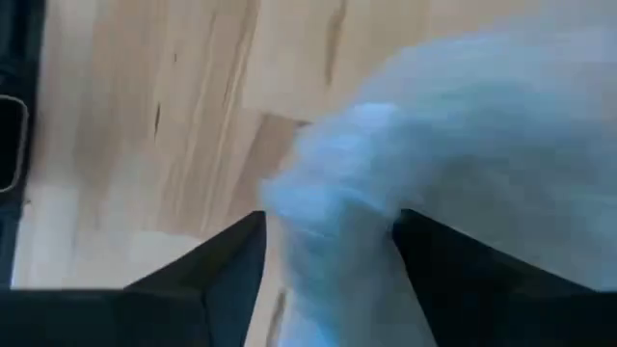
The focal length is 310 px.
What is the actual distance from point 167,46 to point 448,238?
14.8 cm

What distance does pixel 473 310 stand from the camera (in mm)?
67

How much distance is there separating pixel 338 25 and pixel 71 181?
0.499 ft

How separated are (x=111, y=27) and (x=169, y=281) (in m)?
0.141

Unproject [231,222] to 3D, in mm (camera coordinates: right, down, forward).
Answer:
(-39, 24, 161)

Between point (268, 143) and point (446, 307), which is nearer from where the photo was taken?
point (446, 307)

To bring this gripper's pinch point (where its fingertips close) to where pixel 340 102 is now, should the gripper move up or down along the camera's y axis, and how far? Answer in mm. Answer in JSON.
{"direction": "up", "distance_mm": 56}

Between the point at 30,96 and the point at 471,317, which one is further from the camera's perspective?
the point at 30,96

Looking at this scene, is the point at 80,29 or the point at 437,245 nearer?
the point at 437,245

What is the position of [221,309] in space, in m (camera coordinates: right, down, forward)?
(-0.018, 0.028, 0.065)

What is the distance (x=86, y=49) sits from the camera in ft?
0.476

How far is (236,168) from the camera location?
0.522ft

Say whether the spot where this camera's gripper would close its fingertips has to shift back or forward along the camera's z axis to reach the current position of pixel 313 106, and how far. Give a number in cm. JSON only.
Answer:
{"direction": "forward", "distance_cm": 5.3}

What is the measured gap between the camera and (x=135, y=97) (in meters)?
0.150

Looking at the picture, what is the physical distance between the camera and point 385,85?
0.161 metres

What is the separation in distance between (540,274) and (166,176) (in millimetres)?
150

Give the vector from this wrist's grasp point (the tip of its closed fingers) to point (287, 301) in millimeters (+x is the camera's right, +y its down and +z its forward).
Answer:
(-22, 49, 57)

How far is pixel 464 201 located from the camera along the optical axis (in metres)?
0.149

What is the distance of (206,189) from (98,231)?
5.6 centimetres

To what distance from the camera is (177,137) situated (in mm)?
154

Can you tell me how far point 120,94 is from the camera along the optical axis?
0.149m

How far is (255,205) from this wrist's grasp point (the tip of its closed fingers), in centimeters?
6.4

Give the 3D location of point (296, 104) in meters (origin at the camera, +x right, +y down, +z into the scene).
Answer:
(-0.006, -0.036, 0.161)

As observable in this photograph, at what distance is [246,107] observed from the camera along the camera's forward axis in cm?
15.7

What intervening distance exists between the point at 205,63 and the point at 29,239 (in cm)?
11.9
